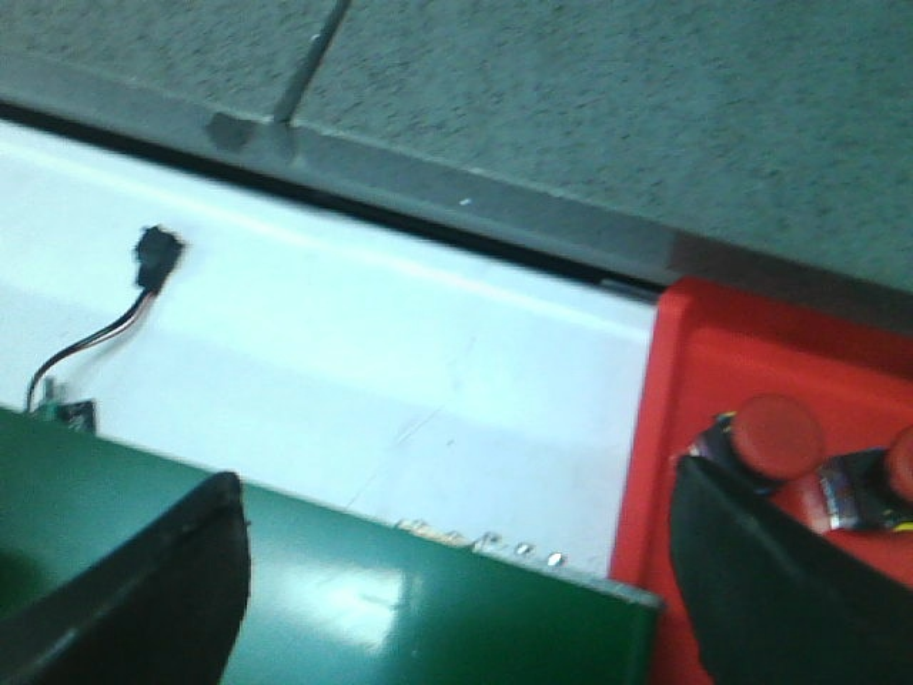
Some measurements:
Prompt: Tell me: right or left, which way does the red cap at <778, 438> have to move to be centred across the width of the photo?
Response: left

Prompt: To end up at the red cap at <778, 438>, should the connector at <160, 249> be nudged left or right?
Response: right

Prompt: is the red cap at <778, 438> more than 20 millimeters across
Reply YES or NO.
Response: YES.

